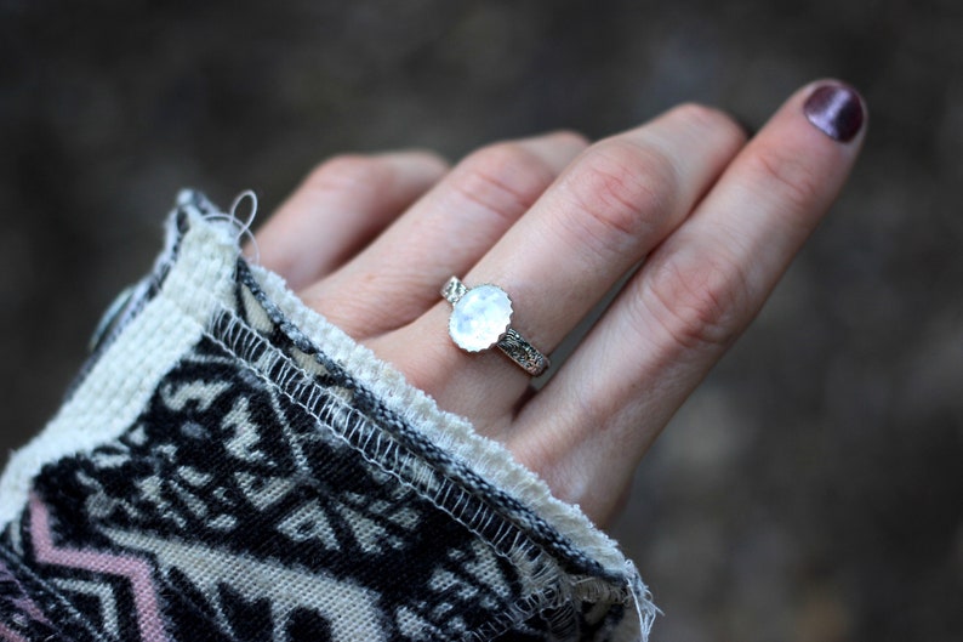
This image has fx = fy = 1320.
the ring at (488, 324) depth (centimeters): 20.1
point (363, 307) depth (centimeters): 21.5
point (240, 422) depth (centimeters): 19.3
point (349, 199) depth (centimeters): 24.8
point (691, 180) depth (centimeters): 22.3
